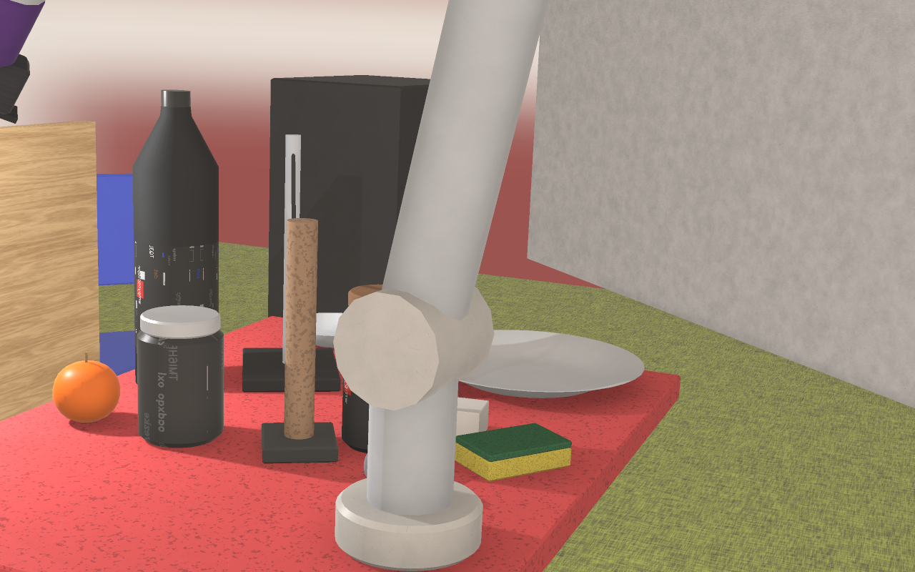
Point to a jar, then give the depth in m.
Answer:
[180, 376], 1.074 m

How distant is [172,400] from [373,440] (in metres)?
0.276

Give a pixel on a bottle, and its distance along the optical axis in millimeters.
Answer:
[175, 214], 1219 millimeters

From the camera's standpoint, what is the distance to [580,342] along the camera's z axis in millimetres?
1459

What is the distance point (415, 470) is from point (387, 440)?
29 millimetres

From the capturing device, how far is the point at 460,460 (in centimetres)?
108.0

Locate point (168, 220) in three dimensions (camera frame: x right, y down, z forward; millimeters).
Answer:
(-295, -67, 1219)

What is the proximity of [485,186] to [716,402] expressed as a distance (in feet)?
11.388

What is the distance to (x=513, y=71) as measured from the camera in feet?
2.621

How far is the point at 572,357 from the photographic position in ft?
4.704

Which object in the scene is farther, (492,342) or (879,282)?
(879,282)

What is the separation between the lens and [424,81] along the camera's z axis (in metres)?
2.928

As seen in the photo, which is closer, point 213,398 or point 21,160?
point 213,398

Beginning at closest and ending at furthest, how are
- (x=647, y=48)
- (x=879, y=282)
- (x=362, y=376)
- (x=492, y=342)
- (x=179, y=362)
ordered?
(x=362, y=376) < (x=179, y=362) < (x=492, y=342) < (x=879, y=282) < (x=647, y=48)

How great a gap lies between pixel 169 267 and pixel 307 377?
244 mm

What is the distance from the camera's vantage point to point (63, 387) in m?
1.124

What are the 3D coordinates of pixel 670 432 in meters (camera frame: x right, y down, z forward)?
(0.679, 0.466, 3.814)

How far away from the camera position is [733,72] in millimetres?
4980

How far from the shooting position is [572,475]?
107.0 centimetres
